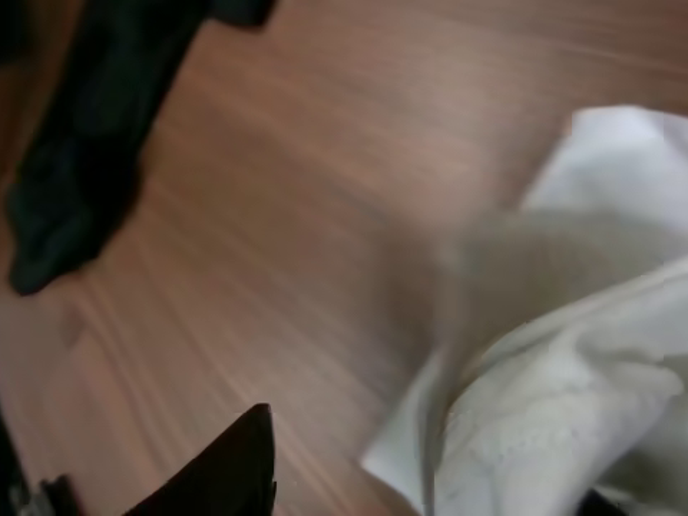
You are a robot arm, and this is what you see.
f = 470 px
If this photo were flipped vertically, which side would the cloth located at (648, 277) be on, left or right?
right
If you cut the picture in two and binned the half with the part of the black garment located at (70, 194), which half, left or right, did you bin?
left
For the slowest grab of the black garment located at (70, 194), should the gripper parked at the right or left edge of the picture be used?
right
